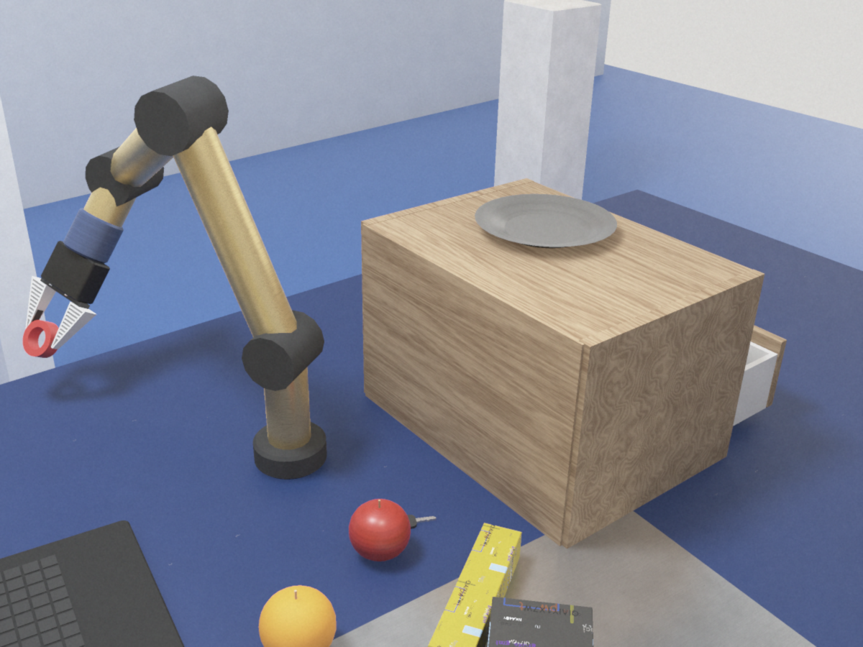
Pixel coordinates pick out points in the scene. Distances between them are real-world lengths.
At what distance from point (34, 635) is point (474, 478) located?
0.534 m

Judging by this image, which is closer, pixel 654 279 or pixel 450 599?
pixel 450 599

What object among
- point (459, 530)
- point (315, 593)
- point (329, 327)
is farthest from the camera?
point (329, 327)

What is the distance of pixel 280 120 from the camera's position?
4.450m

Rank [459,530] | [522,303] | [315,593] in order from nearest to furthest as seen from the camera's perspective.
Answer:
[315,593]
[522,303]
[459,530]

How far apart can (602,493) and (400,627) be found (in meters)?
0.284

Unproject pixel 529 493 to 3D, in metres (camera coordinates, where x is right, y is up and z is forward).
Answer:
(0.117, -0.202, 1.102)

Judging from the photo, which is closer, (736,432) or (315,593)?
(315,593)

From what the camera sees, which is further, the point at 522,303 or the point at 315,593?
the point at 522,303

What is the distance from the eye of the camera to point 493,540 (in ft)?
3.389

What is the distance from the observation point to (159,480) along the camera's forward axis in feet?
3.865

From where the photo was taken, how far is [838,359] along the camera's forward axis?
1.483 meters

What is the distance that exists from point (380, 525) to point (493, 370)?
223 millimetres

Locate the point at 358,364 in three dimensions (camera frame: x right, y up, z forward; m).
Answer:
(-0.114, -0.063, 1.442)

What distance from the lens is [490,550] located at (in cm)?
101.8

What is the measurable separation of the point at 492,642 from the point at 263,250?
51.4cm

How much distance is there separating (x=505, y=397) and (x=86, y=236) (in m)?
0.616

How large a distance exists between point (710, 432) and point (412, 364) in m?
0.396

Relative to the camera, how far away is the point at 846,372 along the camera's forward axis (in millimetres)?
1449

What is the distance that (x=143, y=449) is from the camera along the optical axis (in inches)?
48.63

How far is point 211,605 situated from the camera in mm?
992

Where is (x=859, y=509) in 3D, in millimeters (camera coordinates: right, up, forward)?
(534, -232, 1154)

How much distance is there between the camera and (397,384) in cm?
127.9
